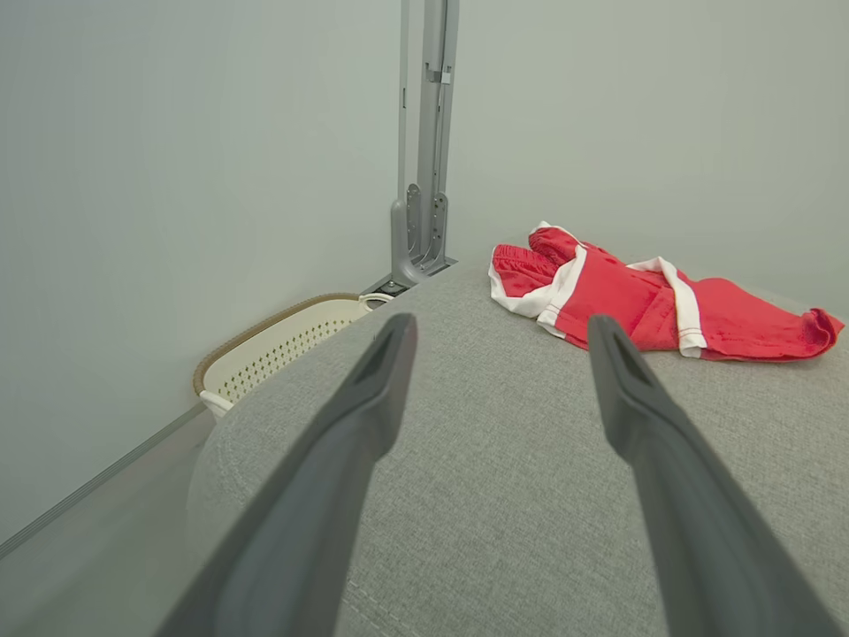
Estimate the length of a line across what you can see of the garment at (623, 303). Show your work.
Actual span ≈ 25.9 cm
Edge pixels: (490, 262), (803, 358)
Span in pixels = √((803 - 490)² + (358 - 262)²) = 327 px
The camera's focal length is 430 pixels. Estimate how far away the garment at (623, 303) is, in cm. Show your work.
Distance from the camera = focal length · actual span / span in pixels = 430 · 25.9 / 327 = 34.1 cm
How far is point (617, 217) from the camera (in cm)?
79.2
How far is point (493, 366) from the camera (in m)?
0.30
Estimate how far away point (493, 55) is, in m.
0.76
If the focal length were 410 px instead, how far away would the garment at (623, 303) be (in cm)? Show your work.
Distance from the camera = focal length · actual span / span in pixels = 410 · 25.9 / 327 = 32.5 cm
